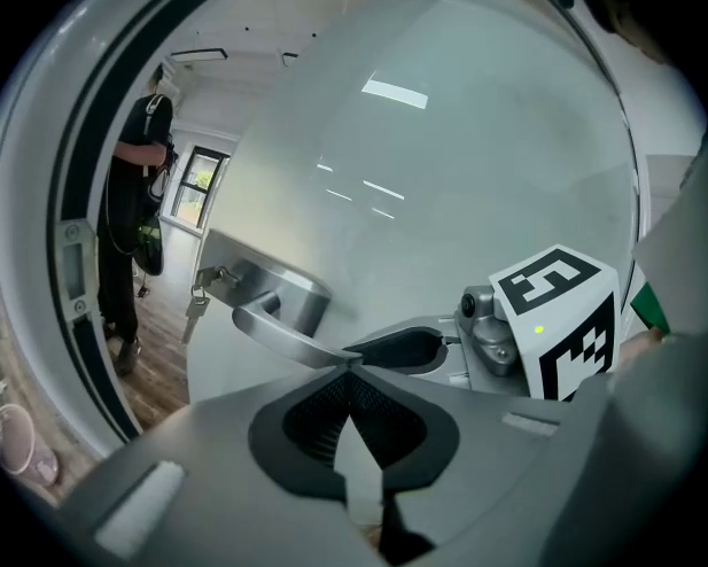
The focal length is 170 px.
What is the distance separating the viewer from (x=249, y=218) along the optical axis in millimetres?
164

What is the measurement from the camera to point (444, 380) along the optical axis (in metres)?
0.089

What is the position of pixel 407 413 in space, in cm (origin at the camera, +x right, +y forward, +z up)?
(2.3, 6.3, -5.6)

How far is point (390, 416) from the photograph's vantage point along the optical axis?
0.226 feet

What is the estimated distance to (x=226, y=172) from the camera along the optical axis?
14.7 cm

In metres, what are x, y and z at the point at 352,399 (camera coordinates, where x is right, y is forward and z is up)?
(0.000, 0.089, -0.067)

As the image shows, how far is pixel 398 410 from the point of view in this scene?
0.066 meters

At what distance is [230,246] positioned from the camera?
0.516ft

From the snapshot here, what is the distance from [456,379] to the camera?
8.6 cm

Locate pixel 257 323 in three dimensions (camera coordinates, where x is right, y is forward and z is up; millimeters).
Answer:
(-72, 118, -30)

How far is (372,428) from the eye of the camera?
0.078 m

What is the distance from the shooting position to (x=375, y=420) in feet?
0.248
